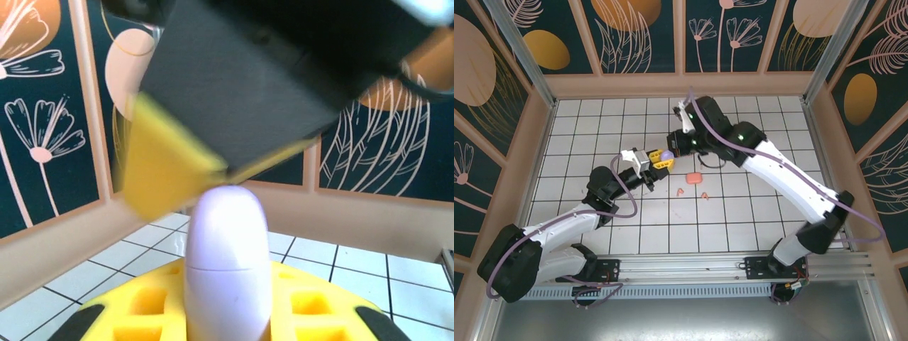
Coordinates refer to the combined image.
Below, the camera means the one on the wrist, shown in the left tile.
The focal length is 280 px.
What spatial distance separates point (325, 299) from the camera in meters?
0.066

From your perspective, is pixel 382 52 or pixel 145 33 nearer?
pixel 382 52

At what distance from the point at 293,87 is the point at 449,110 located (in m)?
0.658

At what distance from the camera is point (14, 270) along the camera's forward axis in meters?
0.524

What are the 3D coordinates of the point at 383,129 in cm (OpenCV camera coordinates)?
(35.6, -9.5, 62.5)

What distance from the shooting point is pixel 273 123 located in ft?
0.251

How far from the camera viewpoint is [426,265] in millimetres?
567

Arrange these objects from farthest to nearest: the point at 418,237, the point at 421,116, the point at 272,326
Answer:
1. the point at 418,237
2. the point at 421,116
3. the point at 272,326

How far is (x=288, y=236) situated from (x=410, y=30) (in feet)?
2.228

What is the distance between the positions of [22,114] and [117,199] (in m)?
0.296

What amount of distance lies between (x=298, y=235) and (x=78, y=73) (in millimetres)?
673

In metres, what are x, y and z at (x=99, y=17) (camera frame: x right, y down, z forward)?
(-0.291, -0.355, 0.639)

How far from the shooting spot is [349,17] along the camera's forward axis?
0.071 m

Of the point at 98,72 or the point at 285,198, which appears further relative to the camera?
the point at 285,198

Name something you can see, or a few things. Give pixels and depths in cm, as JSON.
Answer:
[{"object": "lilac pebble-shaped plastic case", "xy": [226, 270], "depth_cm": 5.9}]

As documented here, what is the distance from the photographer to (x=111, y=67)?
682 mm

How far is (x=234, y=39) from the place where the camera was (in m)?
0.079

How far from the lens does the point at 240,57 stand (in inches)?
3.08
